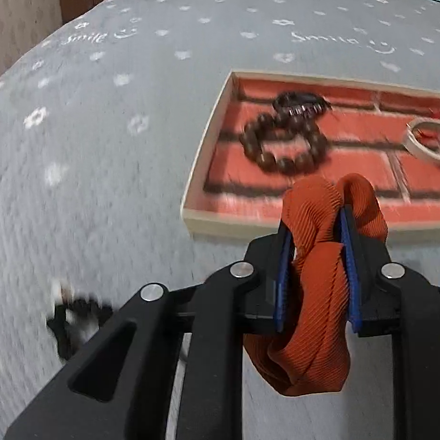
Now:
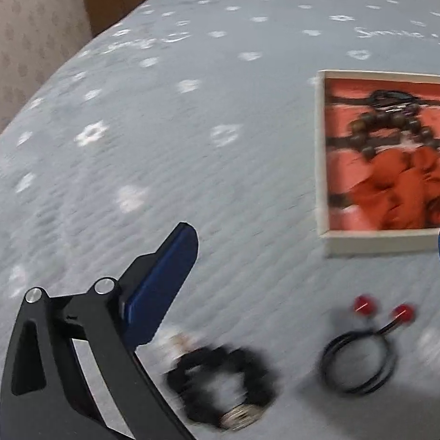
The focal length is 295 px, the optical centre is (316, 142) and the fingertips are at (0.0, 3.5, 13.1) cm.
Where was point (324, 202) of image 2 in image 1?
[197, 187]
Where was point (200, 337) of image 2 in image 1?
[79, 291]
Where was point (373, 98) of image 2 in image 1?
[279, 98]
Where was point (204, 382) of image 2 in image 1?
[79, 331]
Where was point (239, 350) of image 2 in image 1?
[109, 307]
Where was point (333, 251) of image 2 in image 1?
[193, 231]
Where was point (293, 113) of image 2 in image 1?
[201, 109]
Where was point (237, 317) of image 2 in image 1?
[111, 279]
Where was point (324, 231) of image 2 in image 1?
[185, 211]
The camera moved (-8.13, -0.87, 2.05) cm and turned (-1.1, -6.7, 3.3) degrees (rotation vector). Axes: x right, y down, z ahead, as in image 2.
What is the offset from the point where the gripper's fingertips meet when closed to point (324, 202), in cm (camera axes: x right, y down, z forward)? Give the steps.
Match in image 1: (197, 187)
Lens distortion: too large to triangulate
Depth ≈ 22.1 cm
Right of the camera = (x - centre x) × depth / focal length = (324 - 316) × 22.1 / 295 = 0.6 cm
Down from the camera = (y - centre y) × depth / focal length = (202 - 142) × 22.1 / 295 = 4.5 cm
Offset = (right, down, depth) - fingertips = (0.6, 4.5, 22.1) - (0.0, 3.5, 13.1) = (0.6, 1.0, 9.0) cm
Between the fingers? no
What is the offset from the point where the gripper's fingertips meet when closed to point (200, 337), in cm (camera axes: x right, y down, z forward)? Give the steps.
Match in image 1: (79, 291)
Lens distortion: too large to triangulate
Depth ≈ 16.2 cm
Right of the camera ≈ -8.2 cm
Down from the camera ≈ 13.7 cm
Offset = (right, down, depth) - fingertips = (-8.2, 13.7, 16.2) - (0.0, 3.5, 13.1) = (-8.2, 10.2, 3.1) cm
Between the fingers? no
